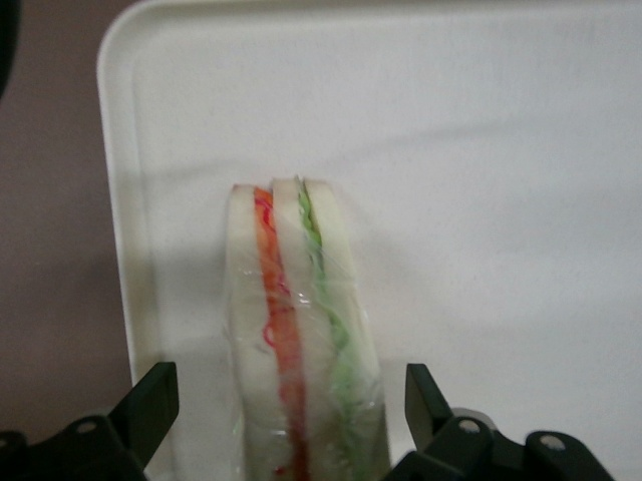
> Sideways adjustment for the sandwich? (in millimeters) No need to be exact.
Looks like 6 millimetres right.
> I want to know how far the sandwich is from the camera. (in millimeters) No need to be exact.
About 133 millimetres from the camera.
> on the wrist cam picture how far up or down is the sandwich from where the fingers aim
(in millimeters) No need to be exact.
I'd say 16 millimetres up.
